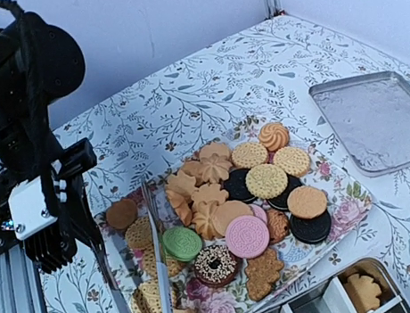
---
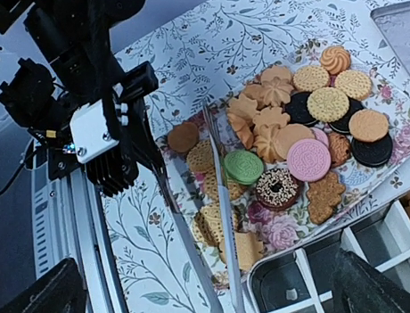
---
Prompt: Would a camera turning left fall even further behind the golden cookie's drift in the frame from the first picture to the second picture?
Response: yes

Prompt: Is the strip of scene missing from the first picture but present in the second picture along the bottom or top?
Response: bottom

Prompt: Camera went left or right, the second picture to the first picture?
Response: right

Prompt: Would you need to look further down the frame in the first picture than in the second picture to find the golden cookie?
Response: yes

